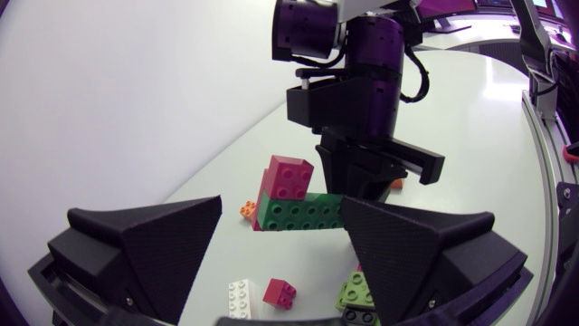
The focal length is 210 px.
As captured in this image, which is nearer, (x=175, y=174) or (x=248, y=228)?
(x=248, y=228)

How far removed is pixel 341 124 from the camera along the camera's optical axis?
5.50 inches

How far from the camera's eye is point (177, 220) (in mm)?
66

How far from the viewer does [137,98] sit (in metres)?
0.541

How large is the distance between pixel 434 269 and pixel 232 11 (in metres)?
0.920

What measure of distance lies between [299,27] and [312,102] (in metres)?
0.071

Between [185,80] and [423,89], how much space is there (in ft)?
2.272

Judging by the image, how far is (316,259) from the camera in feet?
0.776

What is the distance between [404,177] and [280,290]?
0.570 feet

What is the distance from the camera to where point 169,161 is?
638mm

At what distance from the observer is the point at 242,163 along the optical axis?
57.5cm

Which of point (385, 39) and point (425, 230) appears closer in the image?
point (425, 230)

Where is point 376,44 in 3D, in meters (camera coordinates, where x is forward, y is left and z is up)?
(0.136, -0.077, 0.081)

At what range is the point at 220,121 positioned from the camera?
0.743 meters

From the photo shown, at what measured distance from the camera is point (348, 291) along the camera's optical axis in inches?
5.29

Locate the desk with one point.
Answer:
(479,118)

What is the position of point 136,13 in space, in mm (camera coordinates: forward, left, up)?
(466, 500, 465)

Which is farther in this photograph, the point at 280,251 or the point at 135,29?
the point at 135,29
